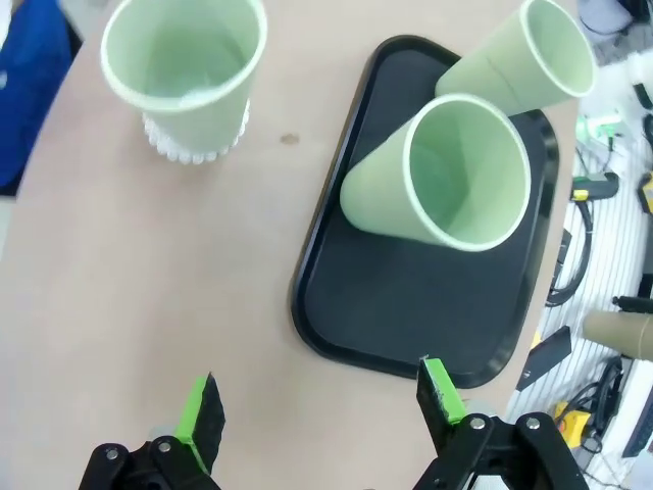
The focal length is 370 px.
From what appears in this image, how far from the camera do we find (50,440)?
27.0cm

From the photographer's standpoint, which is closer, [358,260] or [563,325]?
[358,260]

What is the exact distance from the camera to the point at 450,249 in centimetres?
36.2

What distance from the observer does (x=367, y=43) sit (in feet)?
1.11

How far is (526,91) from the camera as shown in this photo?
236mm

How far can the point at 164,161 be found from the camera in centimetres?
29.8

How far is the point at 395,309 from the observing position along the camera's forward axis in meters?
0.35

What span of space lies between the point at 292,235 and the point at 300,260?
0.02 metres

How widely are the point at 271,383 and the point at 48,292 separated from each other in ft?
0.75

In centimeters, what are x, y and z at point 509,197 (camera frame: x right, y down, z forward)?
(11.4, -3.2, 20.8)

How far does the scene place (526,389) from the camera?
1.896 feet

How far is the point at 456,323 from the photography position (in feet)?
1.20

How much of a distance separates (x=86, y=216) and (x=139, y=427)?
0.667 ft

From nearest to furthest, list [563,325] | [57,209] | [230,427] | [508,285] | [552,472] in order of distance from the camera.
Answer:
1. [552,472]
2. [57,209]
3. [230,427]
4. [508,285]
5. [563,325]

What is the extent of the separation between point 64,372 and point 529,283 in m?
0.50

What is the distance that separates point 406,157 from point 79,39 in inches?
22.82

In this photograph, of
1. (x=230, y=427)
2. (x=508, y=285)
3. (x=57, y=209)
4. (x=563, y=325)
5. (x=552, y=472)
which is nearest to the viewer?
(x=552, y=472)

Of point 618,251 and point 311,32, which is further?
point 618,251

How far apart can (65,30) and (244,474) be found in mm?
609

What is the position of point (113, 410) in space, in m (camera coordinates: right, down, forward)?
(-0.202, 0.155, 0.289)

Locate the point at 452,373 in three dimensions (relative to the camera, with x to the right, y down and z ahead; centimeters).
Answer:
(13.8, 13.4, 36.7)

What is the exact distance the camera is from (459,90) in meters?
0.31
